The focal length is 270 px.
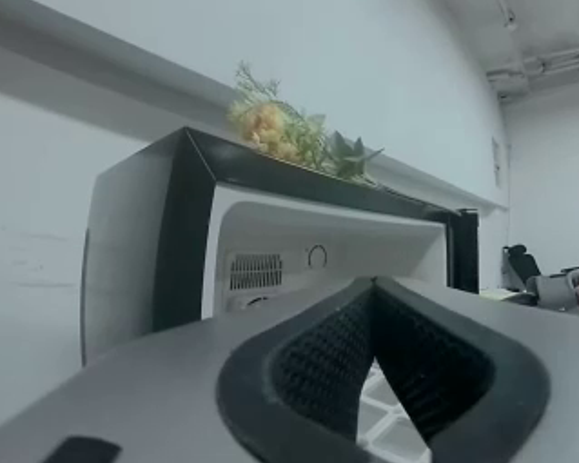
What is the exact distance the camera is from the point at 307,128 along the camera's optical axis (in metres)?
0.267

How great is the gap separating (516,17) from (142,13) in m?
2.833

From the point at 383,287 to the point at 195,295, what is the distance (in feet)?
0.262

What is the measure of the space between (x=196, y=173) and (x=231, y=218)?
0.118ft

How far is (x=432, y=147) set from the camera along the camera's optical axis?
1261 millimetres

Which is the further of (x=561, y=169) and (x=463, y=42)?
(x=561, y=169)

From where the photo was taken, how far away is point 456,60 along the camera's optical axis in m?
1.497

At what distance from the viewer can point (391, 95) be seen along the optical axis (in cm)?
101.9

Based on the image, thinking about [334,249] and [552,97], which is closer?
[334,249]

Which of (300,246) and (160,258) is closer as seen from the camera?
(160,258)

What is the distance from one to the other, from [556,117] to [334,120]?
10.340 feet

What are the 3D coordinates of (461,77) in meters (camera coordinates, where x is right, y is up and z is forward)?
(1.293, 1.139, 1.568)

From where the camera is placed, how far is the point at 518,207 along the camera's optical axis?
239.3 centimetres

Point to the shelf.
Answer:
(382, 407)

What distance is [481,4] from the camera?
1.264 metres

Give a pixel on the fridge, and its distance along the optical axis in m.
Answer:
[162, 226], 0.119 m

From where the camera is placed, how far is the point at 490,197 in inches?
77.22

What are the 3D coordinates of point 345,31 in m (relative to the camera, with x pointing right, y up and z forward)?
(0.174, 0.734, 0.823)

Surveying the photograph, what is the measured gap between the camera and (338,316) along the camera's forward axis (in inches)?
3.69
